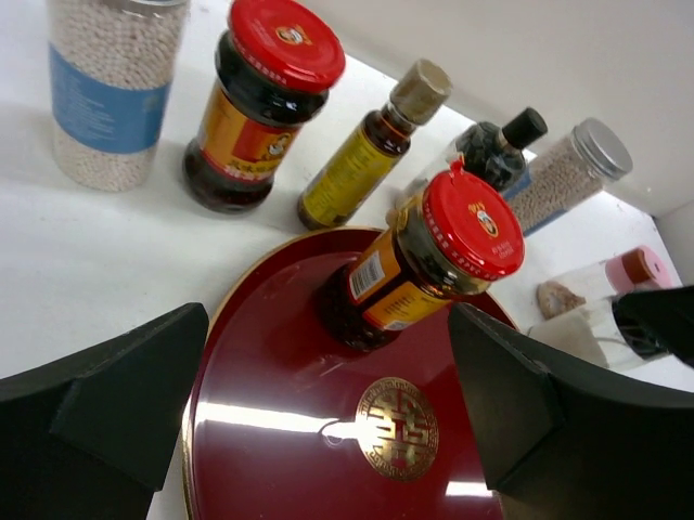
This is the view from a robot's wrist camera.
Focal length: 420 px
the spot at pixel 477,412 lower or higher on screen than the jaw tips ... lower
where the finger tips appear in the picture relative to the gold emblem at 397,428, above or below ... above
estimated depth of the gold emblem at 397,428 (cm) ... 29.7
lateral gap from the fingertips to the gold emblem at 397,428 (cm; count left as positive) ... -4.6
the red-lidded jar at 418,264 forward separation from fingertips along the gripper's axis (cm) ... 6.0
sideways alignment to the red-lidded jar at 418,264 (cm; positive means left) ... -4.6
